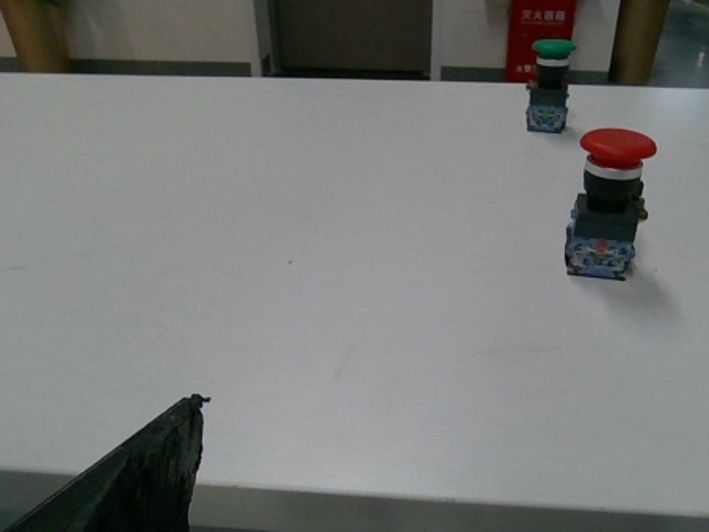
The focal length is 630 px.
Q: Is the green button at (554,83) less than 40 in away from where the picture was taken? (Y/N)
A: Y.
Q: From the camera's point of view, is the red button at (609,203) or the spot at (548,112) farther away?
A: spot at (548,112)
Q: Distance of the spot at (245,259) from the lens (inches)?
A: 14.8
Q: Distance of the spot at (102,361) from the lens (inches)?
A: 11.7
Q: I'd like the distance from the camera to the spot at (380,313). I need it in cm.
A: 32.2
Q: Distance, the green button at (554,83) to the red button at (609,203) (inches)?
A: 10.5
